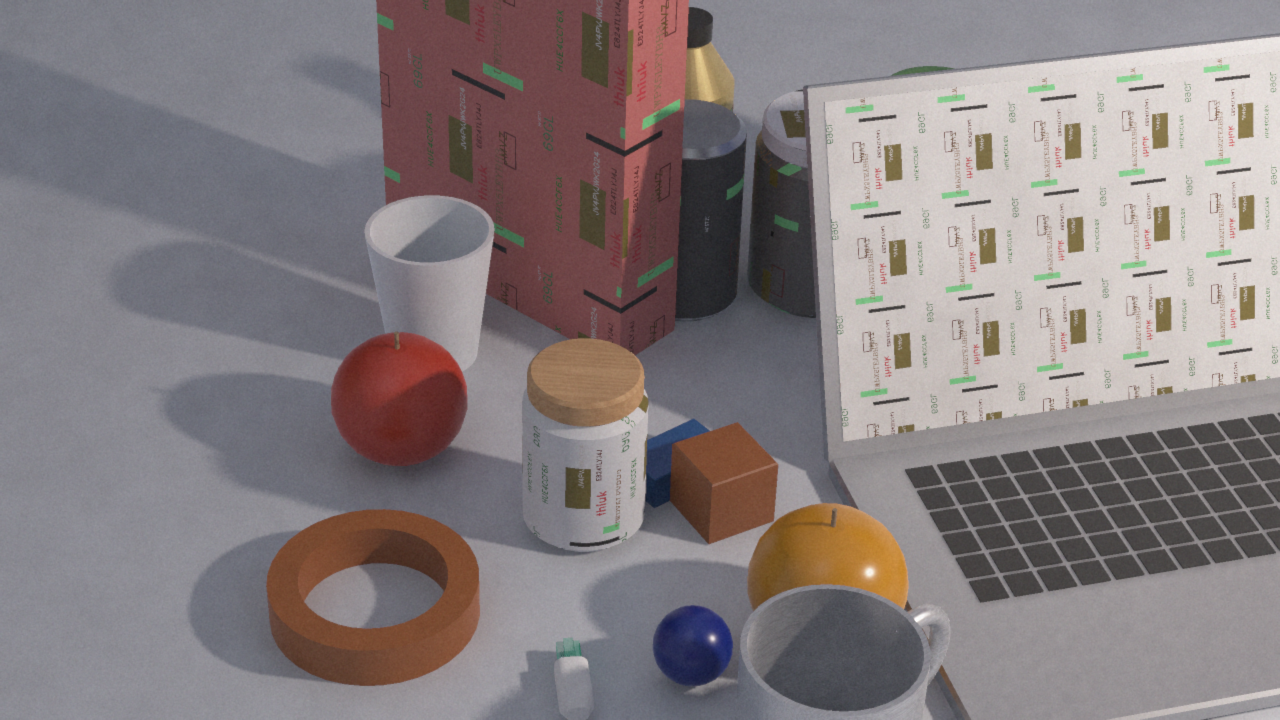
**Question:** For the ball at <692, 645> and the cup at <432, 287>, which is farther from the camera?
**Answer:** The cup lies farther out.

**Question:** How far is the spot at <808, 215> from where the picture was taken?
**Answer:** I'd say 1.33 m.

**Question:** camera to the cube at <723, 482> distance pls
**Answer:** It's 1.18 m away.

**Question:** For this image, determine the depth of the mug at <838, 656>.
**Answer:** 1.08 m, roughly.

